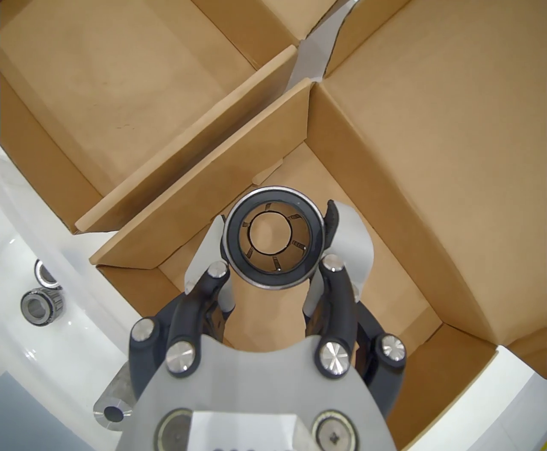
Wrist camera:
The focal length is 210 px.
**Estimate how far from the lens point (174,215) is. Tell me briefly.**
About 15.5 centimetres.

**depth of the bearing at (230,237)
Tell me briefly.**
The bearing at (230,237) sits about 10.6 centimetres away.

**Which of the two, point (479,182) or point (142,23), is further from the camera? Tell me briefly.**
Point (142,23), I'd say.

